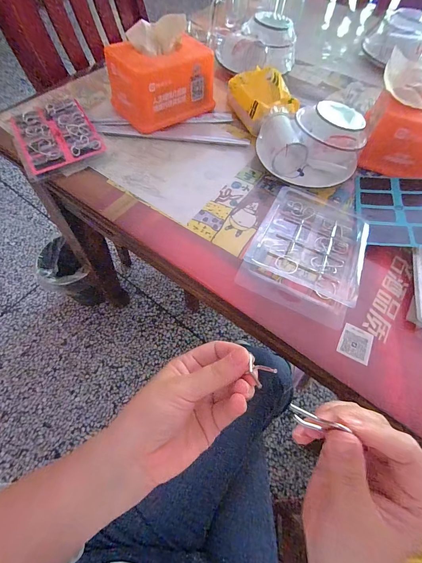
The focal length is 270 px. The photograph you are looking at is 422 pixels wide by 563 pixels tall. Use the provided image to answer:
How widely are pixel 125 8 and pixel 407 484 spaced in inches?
37.31

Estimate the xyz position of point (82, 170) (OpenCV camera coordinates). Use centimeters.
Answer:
(-19.6, -17.0, 41.5)

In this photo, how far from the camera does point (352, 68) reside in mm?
594

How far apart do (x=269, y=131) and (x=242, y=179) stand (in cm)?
8.3

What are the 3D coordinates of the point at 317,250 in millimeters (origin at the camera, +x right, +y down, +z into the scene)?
(141, -41, 360)

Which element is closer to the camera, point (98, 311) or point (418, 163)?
point (418, 163)

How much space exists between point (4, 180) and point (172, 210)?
1458 millimetres

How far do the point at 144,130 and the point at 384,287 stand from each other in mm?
441

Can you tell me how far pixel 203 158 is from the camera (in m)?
0.445

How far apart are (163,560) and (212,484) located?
0.324ft

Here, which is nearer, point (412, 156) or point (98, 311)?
point (412, 156)

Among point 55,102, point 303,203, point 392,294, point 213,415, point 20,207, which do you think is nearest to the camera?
point 213,415

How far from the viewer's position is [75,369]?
0.972 meters

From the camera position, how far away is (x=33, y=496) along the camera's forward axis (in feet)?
0.768

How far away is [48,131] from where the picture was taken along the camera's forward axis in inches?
16.94

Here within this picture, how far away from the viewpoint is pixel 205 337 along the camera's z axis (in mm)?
1051

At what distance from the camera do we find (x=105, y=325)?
1053mm

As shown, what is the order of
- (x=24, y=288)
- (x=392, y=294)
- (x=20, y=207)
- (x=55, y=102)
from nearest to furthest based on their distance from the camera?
1. (x=392, y=294)
2. (x=55, y=102)
3. (x=24, y=288)
4. (x=20, y=207)

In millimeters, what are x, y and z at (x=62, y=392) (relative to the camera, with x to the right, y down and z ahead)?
(-510, 379, 931)

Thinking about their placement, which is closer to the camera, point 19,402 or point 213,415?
point 213,415

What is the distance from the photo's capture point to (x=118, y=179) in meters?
0.411

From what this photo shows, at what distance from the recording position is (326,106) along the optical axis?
40.7cm

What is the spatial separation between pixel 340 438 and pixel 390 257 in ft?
0.961
